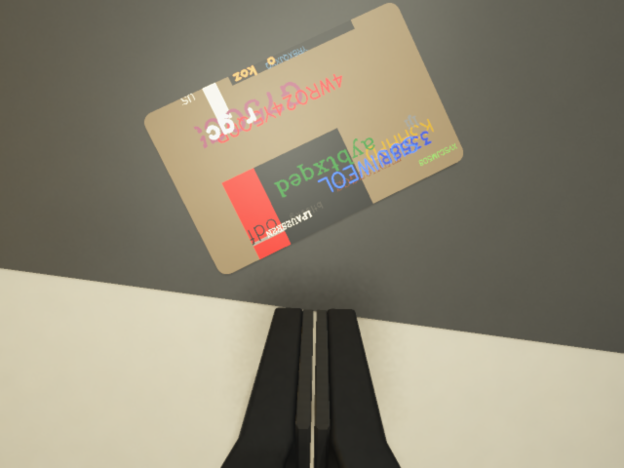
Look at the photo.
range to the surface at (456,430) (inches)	4.6
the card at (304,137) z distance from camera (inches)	4.3
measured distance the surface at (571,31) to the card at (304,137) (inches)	3.7
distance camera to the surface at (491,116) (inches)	4.5
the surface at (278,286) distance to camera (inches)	4.4
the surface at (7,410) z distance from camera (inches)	4.3
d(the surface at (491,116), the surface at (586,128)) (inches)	1.3
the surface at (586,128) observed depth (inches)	4.6
